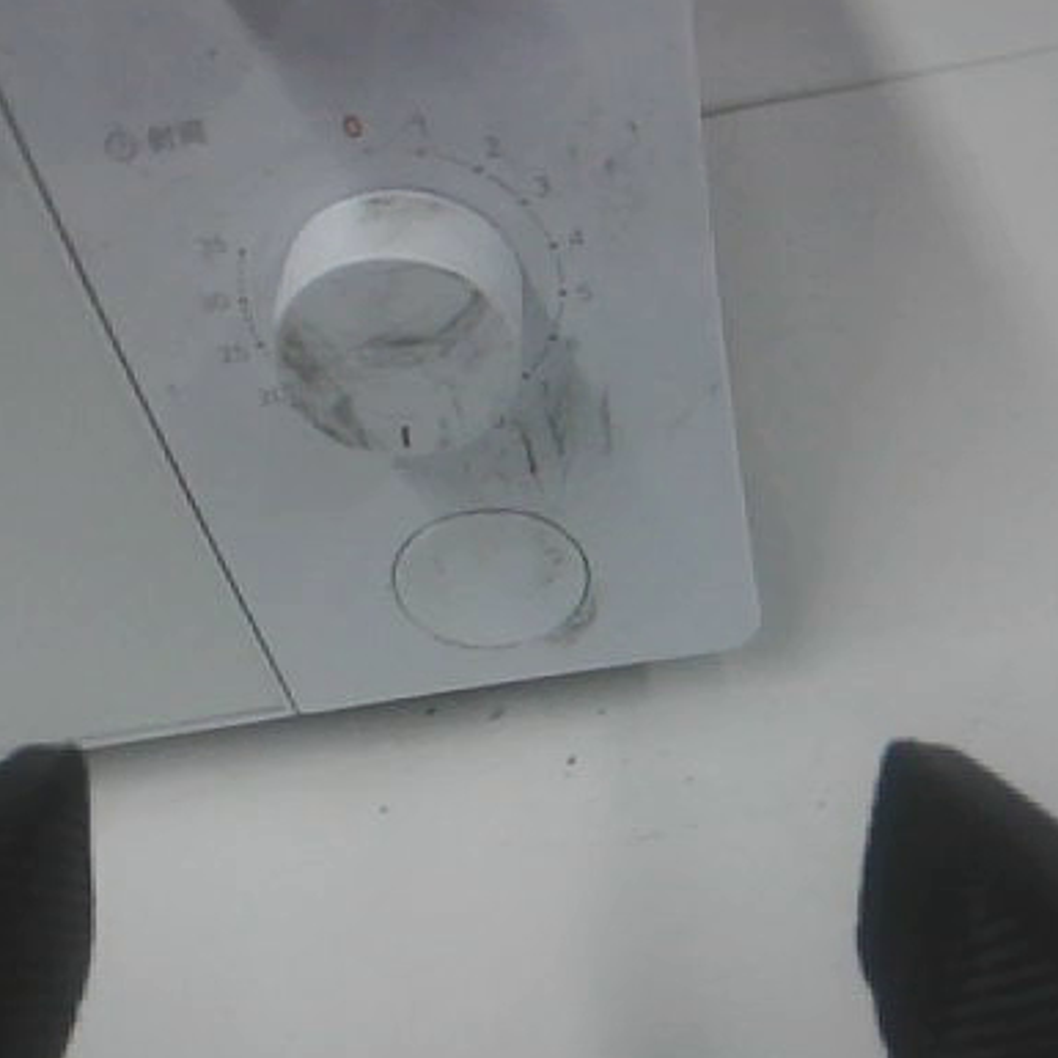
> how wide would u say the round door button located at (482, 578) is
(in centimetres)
3.5 cm
